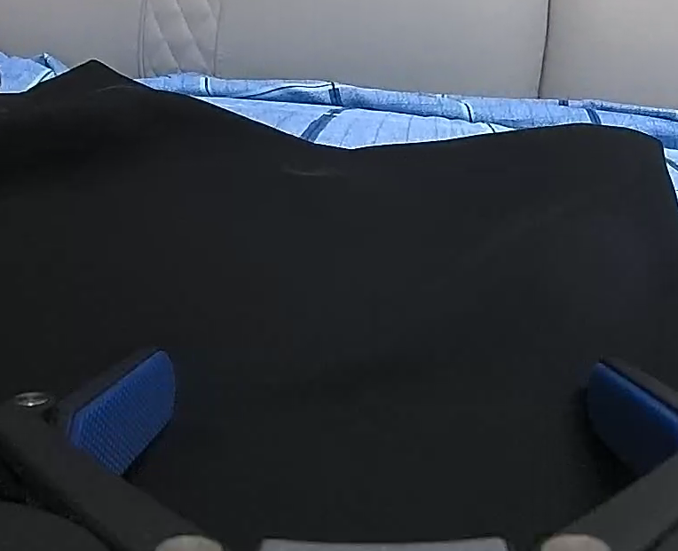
**Question:** Does the point at (182, 26) or the point at (398, 453) sit farther from the camera? Tell me briefly.
**Answer:** The point at (182, 26) lies farther out.

**Question:** Find the distance between the point at (262, 344) and the camera. Tell me briefly.
**Answer:** Approximately 160 mm.

**Question:** Distance between the point at (182, 26) and the point at (164, 61) please
Tell me briefly.
**Answer:** I get 39 mm.

